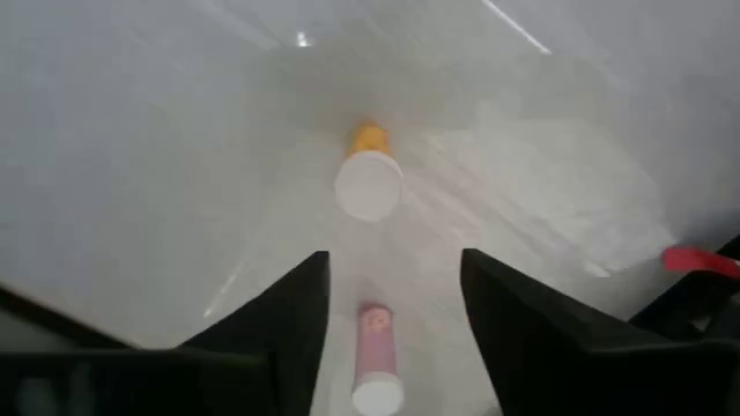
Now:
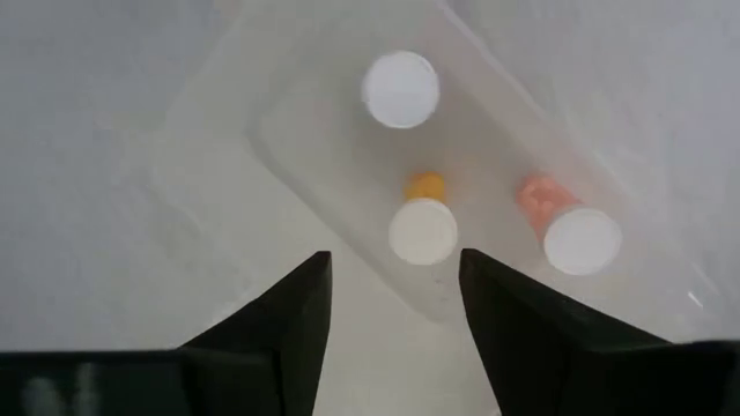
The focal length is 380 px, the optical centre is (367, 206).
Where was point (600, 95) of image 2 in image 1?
out of view
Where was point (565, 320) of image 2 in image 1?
on the gripper
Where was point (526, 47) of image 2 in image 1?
out of view
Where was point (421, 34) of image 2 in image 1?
out of view
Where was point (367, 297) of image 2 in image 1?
out of view
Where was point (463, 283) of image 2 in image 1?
on the gripper
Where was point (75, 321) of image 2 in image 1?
[150, 31]
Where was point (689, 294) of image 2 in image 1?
out of view
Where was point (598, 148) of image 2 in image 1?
out of view
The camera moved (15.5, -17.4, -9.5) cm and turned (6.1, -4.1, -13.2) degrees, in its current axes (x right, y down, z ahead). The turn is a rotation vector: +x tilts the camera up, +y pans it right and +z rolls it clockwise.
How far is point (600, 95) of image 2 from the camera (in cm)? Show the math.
Same point in image 1: out of view, so can't triangulate
Depth by eye ≈ 17.8 cm
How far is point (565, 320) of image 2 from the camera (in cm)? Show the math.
Same point in image 1: it moves with the camera, so can't triangulate
Depth by eye ≈ 6.6 cm
